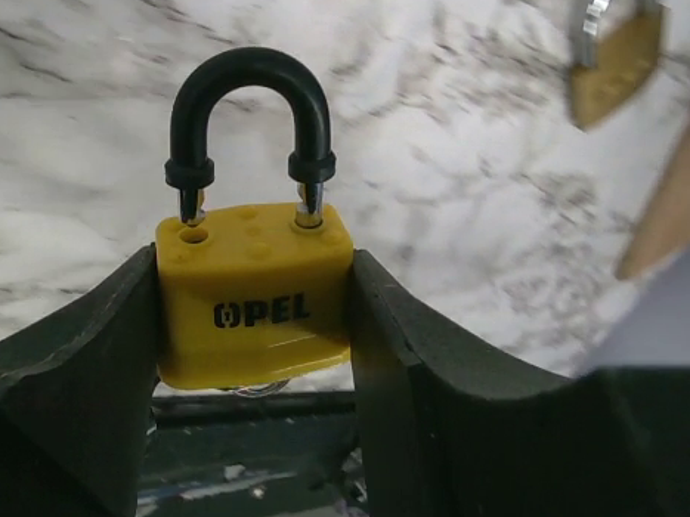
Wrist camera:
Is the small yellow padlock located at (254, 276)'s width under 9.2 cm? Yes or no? yes
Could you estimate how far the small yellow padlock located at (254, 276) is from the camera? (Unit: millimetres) 125 mm
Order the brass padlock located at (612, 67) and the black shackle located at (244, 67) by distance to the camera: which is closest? the black shackle
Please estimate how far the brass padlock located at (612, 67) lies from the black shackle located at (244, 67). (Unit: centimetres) 29.9 cm
